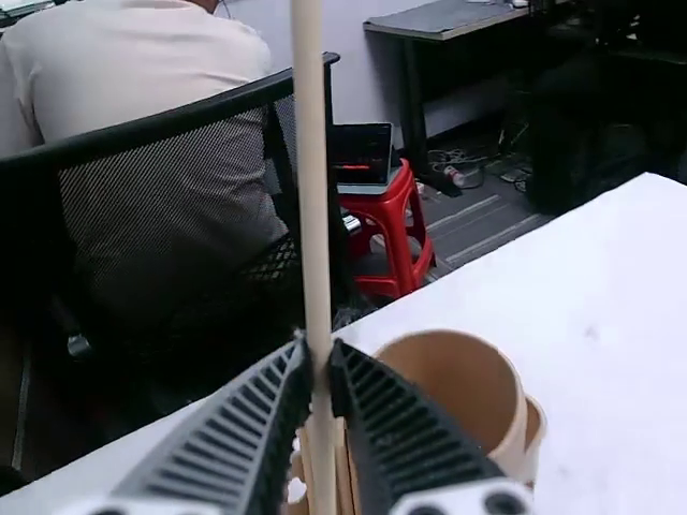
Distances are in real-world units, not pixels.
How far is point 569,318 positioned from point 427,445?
16.30 inches

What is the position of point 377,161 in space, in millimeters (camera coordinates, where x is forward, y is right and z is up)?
(1116, 100, 207)

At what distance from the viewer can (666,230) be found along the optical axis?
0.522 metres

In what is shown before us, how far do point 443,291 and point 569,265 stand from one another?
0.132 metres

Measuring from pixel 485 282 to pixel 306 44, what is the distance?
441 mm

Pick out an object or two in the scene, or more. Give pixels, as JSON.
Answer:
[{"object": "cup", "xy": [456, 388]}, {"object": "chair", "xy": [162, 205]}]

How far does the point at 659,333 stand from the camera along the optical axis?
0.425 m

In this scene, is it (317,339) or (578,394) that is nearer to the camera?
(317,339)

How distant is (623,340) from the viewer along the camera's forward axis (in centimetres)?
42.6

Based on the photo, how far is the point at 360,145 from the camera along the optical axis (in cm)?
113.7

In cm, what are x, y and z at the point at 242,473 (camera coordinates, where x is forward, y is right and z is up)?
(8.7, -1.6, -3.9)

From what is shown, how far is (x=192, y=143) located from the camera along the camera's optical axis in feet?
2.124

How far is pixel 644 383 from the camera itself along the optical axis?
0.392 metres

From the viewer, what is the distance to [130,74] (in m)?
0.682

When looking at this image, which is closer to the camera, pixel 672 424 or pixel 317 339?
pixel 317 339

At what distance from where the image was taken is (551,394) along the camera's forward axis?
1.304 ft

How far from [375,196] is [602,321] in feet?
2.217

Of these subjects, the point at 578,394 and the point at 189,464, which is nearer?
the point at 189,464
